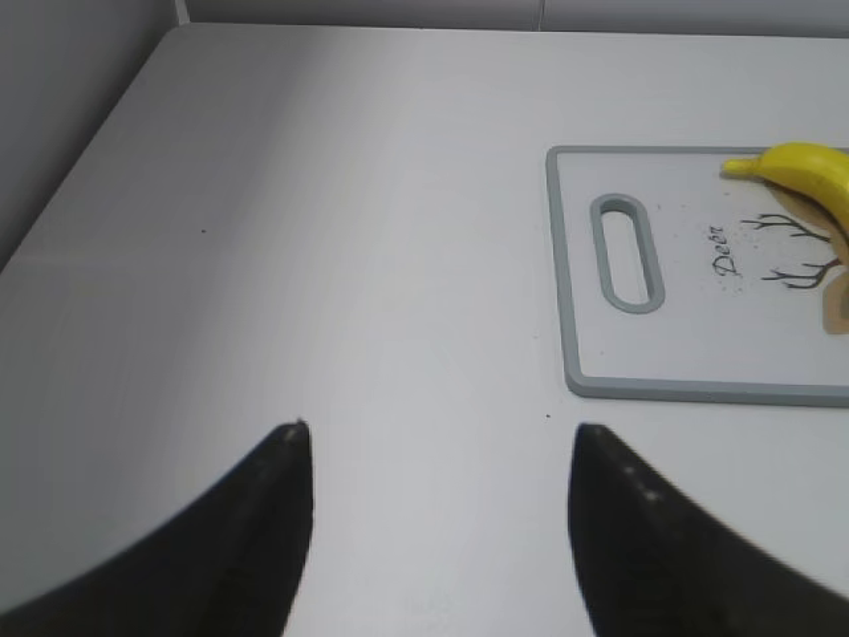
The side offset from the fingertips to the cutting board located at column 703, row 282 works out to 0.18 meters right.
The approach depth from the fingertips to the cutting board located at column 703, row 282 is about 0.31 meters.
